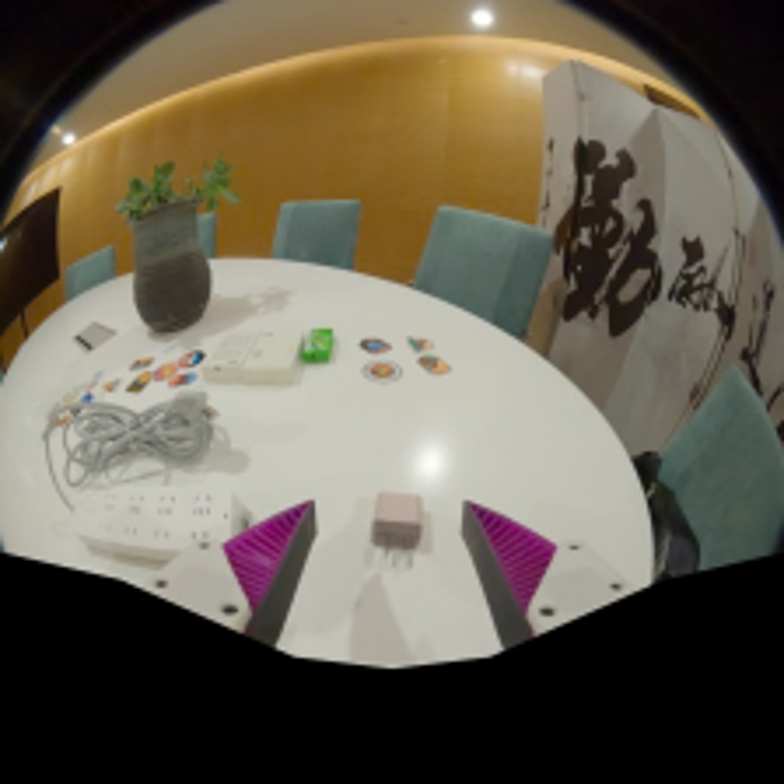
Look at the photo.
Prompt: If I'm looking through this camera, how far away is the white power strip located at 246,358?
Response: approx. 41.4cm

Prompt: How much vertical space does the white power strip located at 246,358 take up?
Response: approx. 2.9cm

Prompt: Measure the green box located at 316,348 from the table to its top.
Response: approx. 2.4cm

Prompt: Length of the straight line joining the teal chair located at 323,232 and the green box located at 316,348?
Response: approx. 108.3cm

